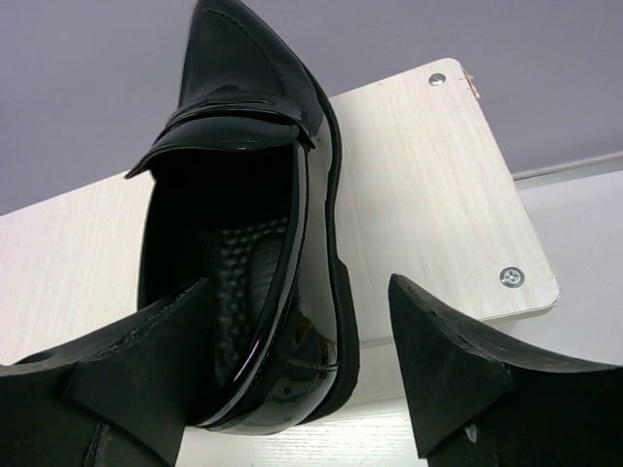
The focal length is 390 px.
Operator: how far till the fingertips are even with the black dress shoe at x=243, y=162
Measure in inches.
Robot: 2.6
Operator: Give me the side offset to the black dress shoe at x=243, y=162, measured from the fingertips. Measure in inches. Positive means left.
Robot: 1.1
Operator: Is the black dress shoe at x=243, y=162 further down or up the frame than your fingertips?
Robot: up
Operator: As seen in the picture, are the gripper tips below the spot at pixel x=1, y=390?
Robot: no
